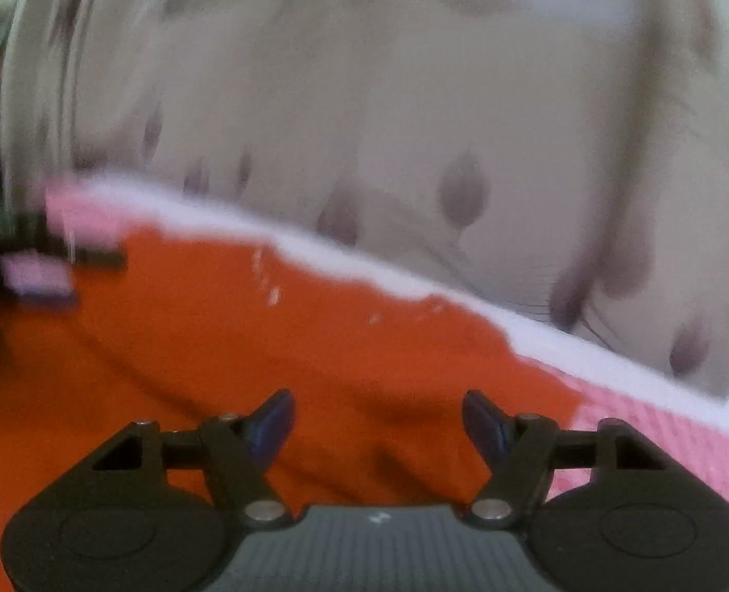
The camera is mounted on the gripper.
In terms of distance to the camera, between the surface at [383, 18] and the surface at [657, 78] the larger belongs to the surface at [383, 18].
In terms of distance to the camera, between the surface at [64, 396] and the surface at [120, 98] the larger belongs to the surface at [120, 98].
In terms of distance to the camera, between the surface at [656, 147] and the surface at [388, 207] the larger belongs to the surface at [388, 207].
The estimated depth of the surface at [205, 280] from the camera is 30.3 centimeters.
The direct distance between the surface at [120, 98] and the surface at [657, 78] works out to 75.3 centimeters.
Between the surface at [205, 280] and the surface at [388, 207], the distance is 21.7 centimeters.
